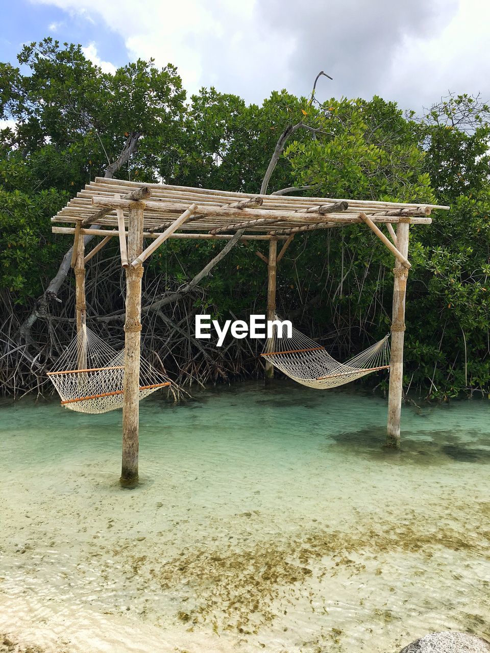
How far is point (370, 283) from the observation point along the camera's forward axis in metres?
5.30

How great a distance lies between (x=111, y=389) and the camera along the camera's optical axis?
4.38m

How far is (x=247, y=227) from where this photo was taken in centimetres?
461

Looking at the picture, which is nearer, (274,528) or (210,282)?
(274,528)

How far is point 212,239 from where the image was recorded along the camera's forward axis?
16.3 feet

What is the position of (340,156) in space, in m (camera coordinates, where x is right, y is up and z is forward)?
(0.81, 1.44, 4.32)

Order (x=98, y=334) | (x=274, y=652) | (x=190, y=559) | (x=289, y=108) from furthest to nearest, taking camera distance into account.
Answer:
1. (x=98, y=334)
2. (x=289, y=108)
3. (x=190, y=559)
4. (x=274, y=652)

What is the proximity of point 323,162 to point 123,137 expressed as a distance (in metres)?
2.77

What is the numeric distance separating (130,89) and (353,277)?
10.5ft

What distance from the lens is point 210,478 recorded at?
3.24 meters

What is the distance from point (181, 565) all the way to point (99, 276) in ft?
14.2

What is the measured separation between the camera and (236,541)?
2.45 m

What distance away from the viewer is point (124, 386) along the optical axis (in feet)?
9.85

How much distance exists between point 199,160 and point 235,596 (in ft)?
14.9

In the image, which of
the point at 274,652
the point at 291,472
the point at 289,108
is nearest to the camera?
the point at 274,652

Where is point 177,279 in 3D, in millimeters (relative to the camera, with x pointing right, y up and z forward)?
(-749, 523, 5641)

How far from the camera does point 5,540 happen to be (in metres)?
2.46

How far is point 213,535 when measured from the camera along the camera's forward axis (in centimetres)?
250

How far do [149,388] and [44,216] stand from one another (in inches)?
103

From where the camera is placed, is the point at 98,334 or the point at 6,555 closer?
the point at 6,555

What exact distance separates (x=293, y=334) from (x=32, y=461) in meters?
3.23

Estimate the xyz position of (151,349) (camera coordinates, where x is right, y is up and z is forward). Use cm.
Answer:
(-109, -27, 592)

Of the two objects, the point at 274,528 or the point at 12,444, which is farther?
the point at 12,444
